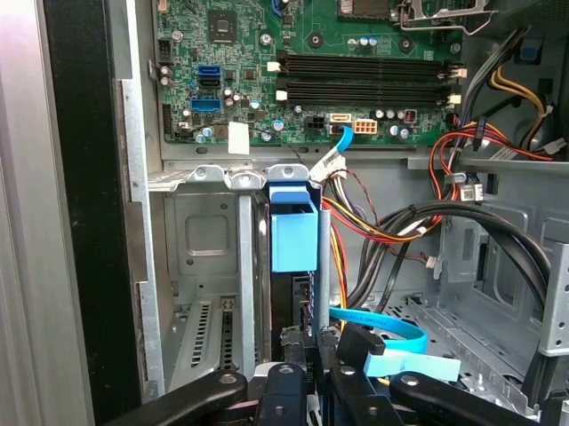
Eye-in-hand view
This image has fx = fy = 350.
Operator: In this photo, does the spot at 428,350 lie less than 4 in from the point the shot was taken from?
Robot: No.
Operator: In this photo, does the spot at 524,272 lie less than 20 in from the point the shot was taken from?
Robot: Yes.
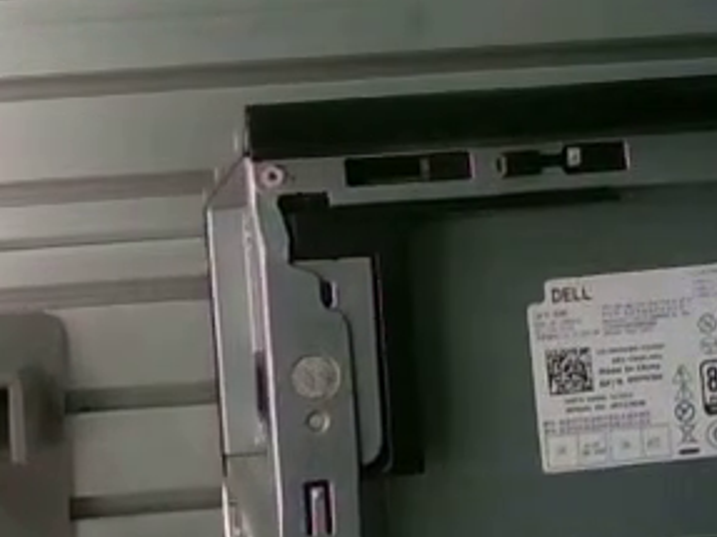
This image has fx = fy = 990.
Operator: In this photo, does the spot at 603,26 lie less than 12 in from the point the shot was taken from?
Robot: No.
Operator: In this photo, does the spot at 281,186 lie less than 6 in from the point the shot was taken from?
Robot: No.
